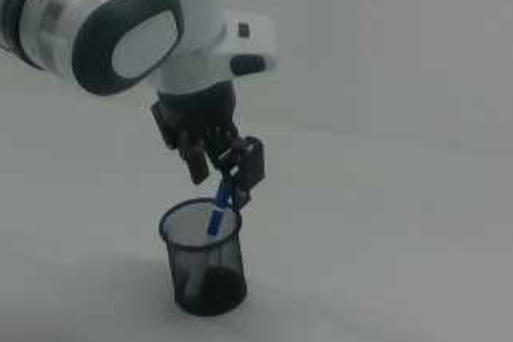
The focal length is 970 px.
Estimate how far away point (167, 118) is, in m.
0.954
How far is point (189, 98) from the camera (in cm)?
91.7
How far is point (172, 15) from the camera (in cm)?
81.2
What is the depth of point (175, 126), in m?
0.951
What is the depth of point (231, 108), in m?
0.951
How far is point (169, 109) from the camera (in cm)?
94.0
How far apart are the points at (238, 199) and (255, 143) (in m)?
0.092
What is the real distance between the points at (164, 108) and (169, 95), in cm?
2.4
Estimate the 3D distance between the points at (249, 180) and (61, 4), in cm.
28.5
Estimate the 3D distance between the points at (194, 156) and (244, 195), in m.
0.076
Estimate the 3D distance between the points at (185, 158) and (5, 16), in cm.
28.5
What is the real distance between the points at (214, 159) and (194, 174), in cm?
8.4
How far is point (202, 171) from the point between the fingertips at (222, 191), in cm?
3.3
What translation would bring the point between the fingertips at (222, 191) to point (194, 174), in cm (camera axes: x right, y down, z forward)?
-2.9, -1.9, 0.6
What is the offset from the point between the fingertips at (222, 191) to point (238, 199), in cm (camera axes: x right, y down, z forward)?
1.5, 0.7, -3.6
